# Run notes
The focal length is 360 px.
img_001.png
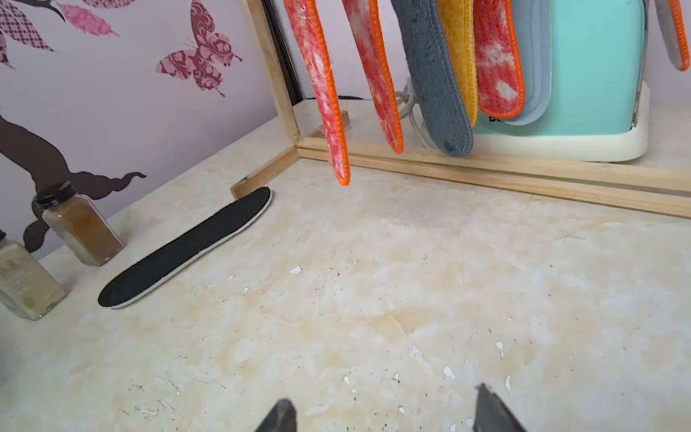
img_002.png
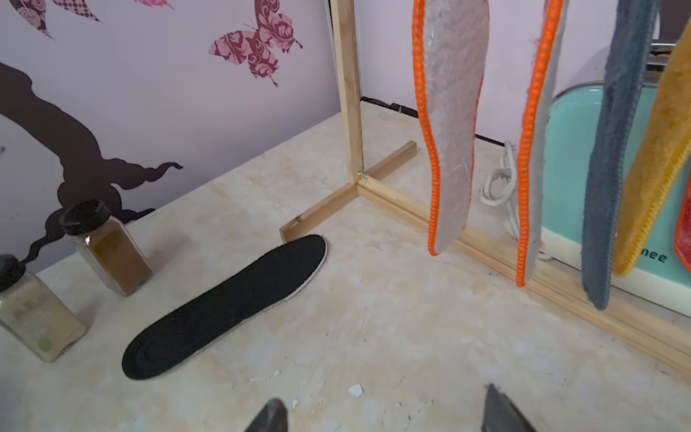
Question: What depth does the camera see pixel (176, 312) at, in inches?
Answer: 16.6

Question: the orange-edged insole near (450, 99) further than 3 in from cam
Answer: Yes.

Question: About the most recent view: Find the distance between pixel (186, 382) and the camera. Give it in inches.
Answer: 14.4

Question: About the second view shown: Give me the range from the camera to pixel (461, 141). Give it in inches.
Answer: 8.5

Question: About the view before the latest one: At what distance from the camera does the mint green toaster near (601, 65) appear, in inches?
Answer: 12.9

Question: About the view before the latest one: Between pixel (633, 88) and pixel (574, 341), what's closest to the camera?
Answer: pixel (574, 341)

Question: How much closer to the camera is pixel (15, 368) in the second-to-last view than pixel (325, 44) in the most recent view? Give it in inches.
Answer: 14.3

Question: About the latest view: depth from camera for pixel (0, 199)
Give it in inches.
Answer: 21.3

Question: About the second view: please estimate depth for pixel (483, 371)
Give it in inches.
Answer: 12.5

